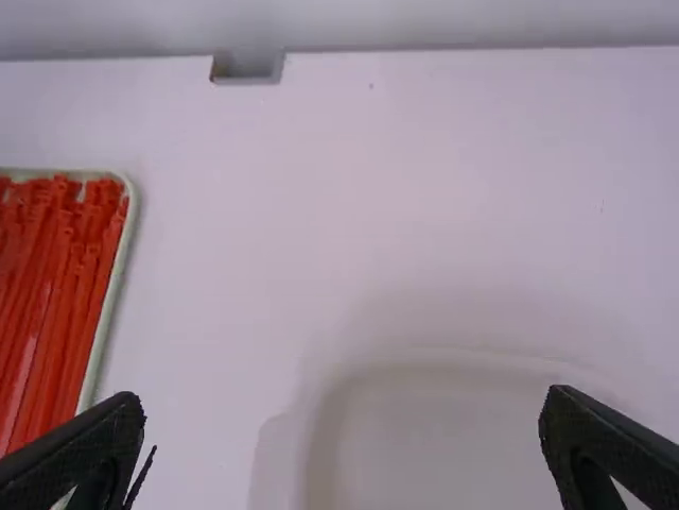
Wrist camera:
Seen from the camera, of pixel (x=555, y=420) and pixel (x=288, y=136) the further one is pixel (x=288, y=136).
From the lens, pixel (x=441, y=422) is about 10.2 in away.
In camera coordinates, pixel (x=286, y=211) has a depth of 12.5 in.
From the lens, pixel (x=120, y=154) is about 13.9 in away.
Taking depth into account, pixel (x=120, y=154) and pixel (x=173, y=292) are 5.4 in apart.
In camera coordinates, pixel (x=173, y=292) has a depth of 12.2 in.
Relative to the camera, pixel (x=148, y=343) sits at a depth of 11.8 in.
